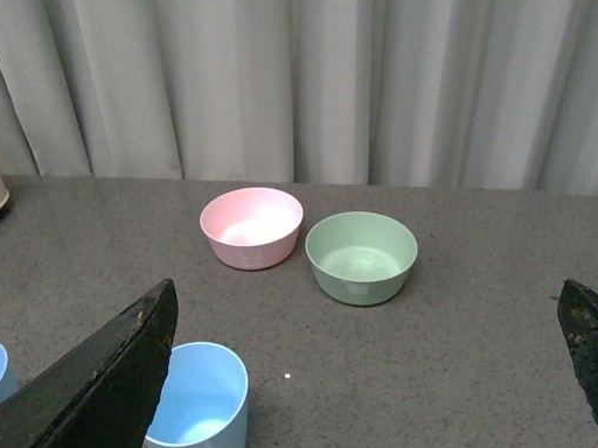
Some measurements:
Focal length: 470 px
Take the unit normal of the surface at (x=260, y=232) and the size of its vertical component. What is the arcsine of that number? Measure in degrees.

83

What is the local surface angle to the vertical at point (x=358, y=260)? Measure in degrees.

78

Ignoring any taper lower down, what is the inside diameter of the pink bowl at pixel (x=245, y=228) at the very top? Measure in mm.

118

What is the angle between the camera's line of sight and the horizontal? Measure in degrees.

35

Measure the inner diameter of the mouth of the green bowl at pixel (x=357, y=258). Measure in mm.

109

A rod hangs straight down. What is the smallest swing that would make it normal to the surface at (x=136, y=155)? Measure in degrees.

84

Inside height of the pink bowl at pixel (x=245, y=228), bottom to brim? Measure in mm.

43

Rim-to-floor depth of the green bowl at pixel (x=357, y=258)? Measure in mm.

43

